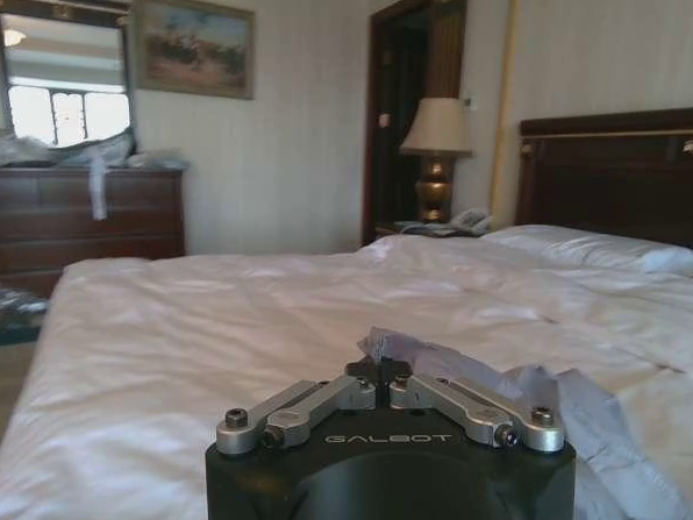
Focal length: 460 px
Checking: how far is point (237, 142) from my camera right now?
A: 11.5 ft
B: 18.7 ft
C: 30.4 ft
A: 11.5 ft
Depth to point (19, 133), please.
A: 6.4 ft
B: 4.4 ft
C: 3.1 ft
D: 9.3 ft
D: 9.3 ft
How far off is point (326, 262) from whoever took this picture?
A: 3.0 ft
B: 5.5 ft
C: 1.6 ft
B: 5.5 ft
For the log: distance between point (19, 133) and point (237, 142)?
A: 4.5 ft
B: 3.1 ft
A: 4.5 ft
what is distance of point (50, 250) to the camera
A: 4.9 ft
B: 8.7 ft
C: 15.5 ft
B: 8.7 ft
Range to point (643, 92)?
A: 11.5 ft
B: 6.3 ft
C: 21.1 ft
B: 6.3 ft
